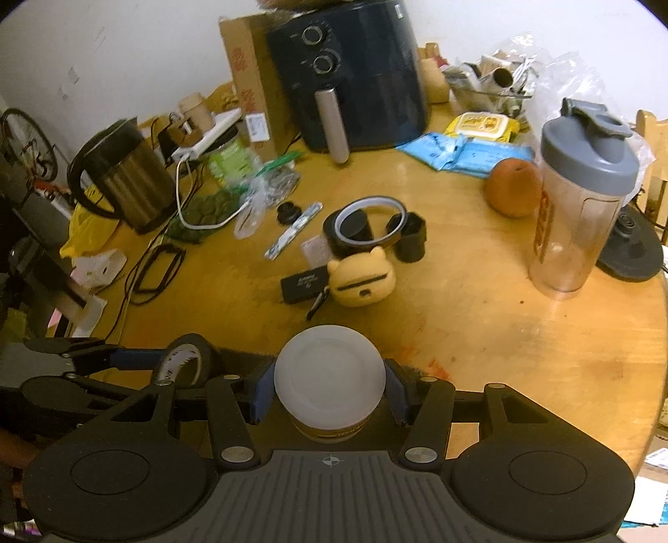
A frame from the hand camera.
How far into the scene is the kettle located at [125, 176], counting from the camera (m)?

roughly 0.551 m

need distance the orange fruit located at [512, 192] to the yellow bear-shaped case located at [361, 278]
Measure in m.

roughly 0.220 m

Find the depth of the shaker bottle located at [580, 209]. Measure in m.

roughly 0.184 m

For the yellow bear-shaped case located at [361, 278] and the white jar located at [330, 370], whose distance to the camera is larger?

the yellow bear-shaped case

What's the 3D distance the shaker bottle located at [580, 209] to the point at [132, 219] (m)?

roughly 0.809 m

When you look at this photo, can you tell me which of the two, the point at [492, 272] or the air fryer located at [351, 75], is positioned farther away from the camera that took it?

the air fryer located at [351, 75]

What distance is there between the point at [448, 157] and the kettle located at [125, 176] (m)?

roughly 0.651 m

